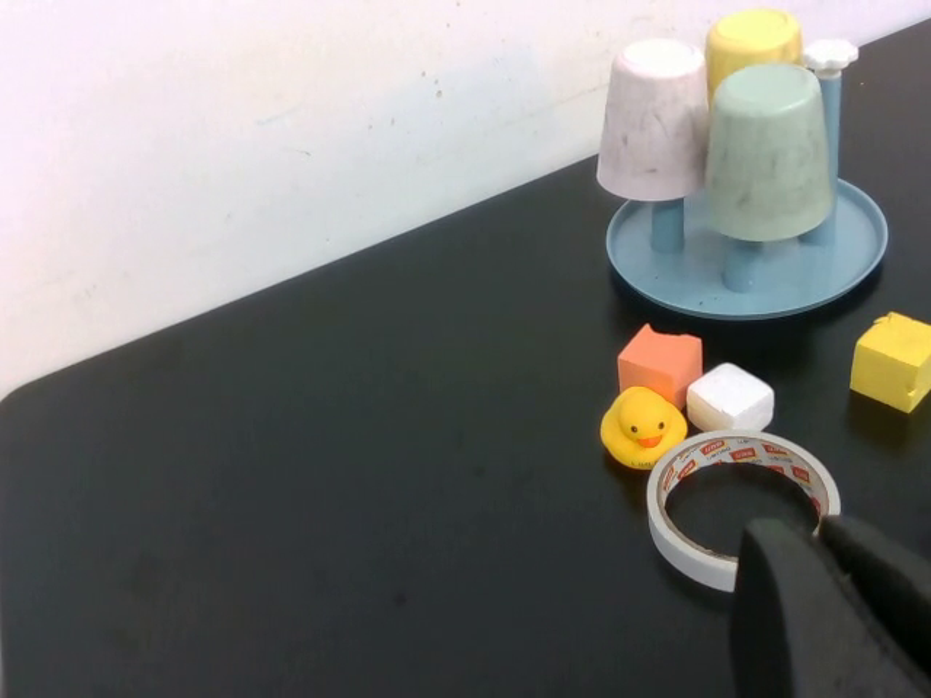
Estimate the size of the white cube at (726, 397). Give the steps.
Actual size ≈ 4.7 cm
Edge pixels: (687, 398), (772, 396)
Size in pixels = √((772 − 687)² + (398 − 396)²) = 85 px
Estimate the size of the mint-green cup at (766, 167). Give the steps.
Actual size ≈ 10.3 cm
Edge pixels: (758, 66), (773, 240)
Size in pixels = √((773 − 758)² + (240 − 66)²) = 175 px
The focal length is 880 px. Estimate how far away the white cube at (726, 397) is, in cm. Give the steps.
Distance from the camera = focal length × actual size ÷ size in pixels = 880 × 4.7 ÷ 85 = 48.7 cm
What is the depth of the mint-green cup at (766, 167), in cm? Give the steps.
Distance from the camera = focal length × actual size ÷ size in pixels = 880 × 10.3 ÷ 175 = 51.8 cm
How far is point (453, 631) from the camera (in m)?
0.448
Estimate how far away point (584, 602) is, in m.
0.450
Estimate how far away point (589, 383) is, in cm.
57.5
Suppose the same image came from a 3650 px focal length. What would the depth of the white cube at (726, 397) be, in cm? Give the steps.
Distance from the camera = focal length × actual size ÷ size in pixels = 3650 × 4.7 ÷ 85 = 201.8 cm
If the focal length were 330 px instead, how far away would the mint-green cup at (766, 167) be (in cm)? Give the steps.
Distance from the camera = focal length × actual size ÷ size in pixels = 330 × 10.3 ÷ 175 = 19.4 cm
